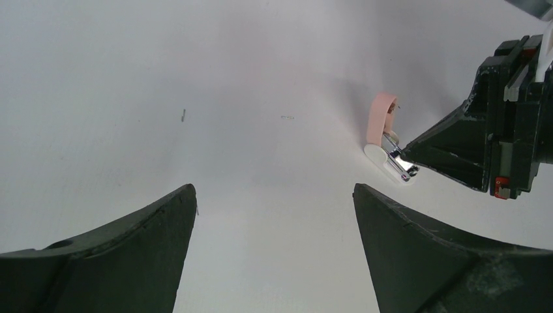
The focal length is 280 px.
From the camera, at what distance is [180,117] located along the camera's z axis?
26.0 cm

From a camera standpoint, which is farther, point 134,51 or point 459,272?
point 134,51

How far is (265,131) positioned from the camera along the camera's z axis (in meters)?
0.278

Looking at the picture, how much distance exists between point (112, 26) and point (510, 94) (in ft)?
1.074

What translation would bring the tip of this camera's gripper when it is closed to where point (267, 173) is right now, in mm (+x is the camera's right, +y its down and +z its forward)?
(-8, -4, 118)

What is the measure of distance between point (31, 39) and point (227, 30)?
0.570ft

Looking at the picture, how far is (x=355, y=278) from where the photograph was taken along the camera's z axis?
0.261m

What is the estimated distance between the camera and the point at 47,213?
0.704 feet

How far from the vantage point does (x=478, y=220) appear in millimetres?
313

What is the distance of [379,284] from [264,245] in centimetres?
14.7

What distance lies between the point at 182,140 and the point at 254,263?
4.99 inches

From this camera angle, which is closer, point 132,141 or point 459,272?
point 459,272

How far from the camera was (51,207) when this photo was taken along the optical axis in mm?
216

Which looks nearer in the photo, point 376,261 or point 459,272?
point 459,272

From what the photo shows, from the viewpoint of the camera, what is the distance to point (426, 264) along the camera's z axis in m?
0.078

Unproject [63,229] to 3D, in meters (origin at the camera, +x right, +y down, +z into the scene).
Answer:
(-0.166, 0.054, 0.214)

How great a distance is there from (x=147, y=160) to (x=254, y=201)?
0.326 ft

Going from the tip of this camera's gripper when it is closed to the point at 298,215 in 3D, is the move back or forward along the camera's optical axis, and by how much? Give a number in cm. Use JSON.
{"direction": "forward", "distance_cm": 11.4}

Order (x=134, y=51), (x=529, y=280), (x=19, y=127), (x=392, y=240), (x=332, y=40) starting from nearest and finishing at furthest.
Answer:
(x=529, y=280)
(x=392, y=240)
(x=19, y=127)
(x=134, y=51)
(x=332, y=40)

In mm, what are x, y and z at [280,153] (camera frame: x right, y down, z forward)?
(2, -5, 276)

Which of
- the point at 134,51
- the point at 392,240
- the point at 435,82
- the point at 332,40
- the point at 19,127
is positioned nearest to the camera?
the point at 392,240

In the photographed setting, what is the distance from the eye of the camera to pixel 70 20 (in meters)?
0.259

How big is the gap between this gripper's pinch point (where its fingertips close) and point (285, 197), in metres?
0.118

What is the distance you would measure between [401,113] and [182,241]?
28.7cm

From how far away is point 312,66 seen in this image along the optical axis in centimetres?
31.2

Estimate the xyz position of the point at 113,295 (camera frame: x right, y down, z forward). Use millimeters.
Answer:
(-44, 36, 74)

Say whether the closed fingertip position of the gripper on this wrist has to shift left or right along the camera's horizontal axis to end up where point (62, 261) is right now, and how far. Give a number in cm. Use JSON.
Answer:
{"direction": "left", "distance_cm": 4.2}
